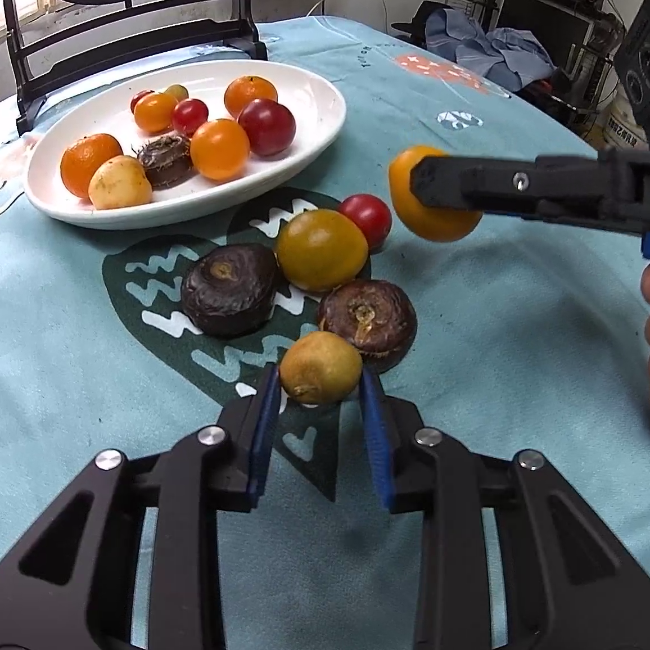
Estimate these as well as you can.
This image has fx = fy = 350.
[request] Ranking the objects by how close they appear to the image's bottom edge, closest first, does the yellow-orange tomato located at 321,249 rank above the small yellow-brown fruit located at 321,368?
[reply] No
[request] To nest the small yellow-brown fruit located at 321,368 onto the orange tomato located at 436,225, which horizontal direction must the small yellow-brown fruit located at 321,368 move as the camera sees it: left or right?
[reply] Right
[request] To push the small yellow-brown fruit located at 321,368 toward the orange tomato located at 436,225, which side of the small yellow-brown fruit located at 321,368 does my hand go on, right or left, from the camera's view?
[reply] Left
